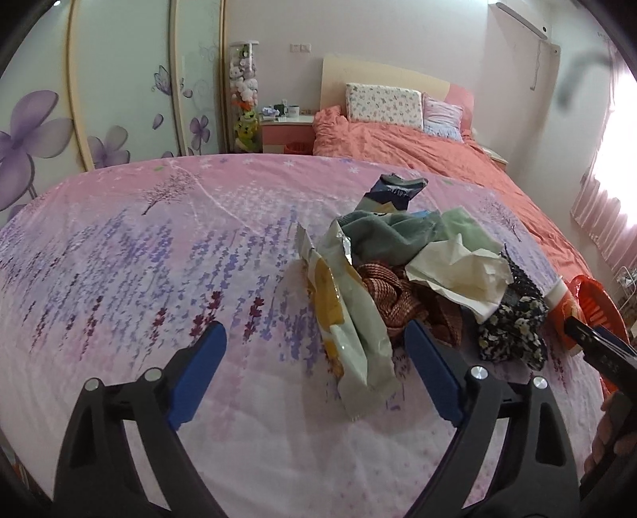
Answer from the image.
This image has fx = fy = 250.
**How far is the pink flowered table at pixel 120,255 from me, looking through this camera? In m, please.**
The camera is 0.214 metres from the pink flowered table at pixel 120,255.

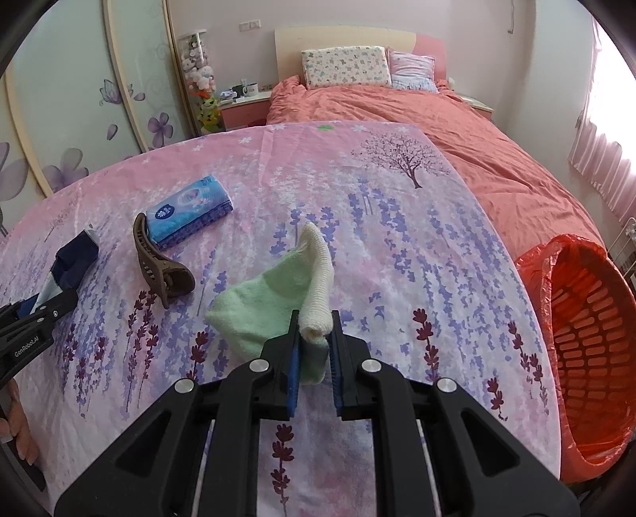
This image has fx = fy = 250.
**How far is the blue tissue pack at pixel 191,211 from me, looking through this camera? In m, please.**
The camera is 0.171 metres from the blue tissue pack at pixel 191,211.

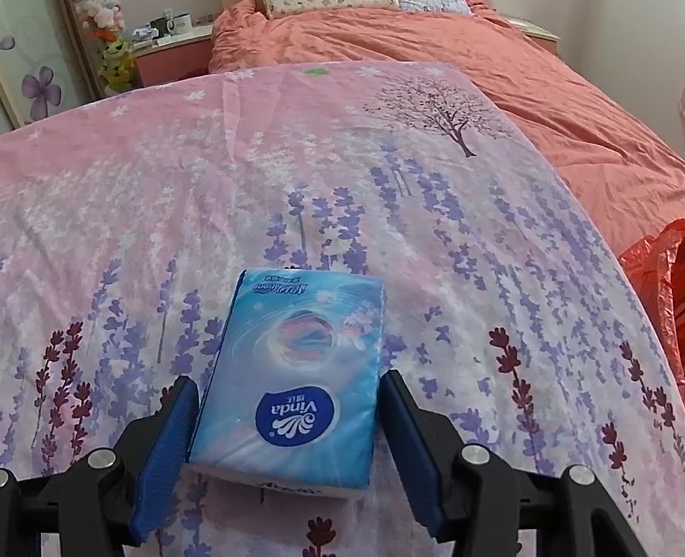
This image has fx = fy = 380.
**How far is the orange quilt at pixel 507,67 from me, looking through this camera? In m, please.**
The camera is 1.104 metres from the orange quilt at pixel 507,67.

